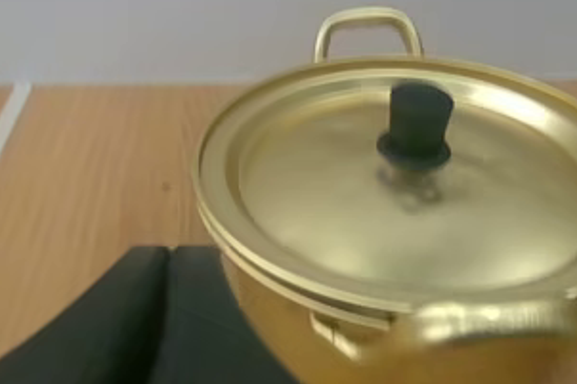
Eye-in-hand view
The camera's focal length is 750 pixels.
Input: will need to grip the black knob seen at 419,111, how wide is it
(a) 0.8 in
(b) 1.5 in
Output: a
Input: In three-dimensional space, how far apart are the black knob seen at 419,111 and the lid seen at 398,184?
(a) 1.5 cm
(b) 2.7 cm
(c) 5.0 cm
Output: b
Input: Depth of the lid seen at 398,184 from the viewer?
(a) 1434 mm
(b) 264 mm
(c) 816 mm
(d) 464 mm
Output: b
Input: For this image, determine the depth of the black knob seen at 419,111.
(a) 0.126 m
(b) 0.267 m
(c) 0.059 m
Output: b
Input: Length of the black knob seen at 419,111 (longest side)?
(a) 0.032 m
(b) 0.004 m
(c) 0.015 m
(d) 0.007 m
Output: a
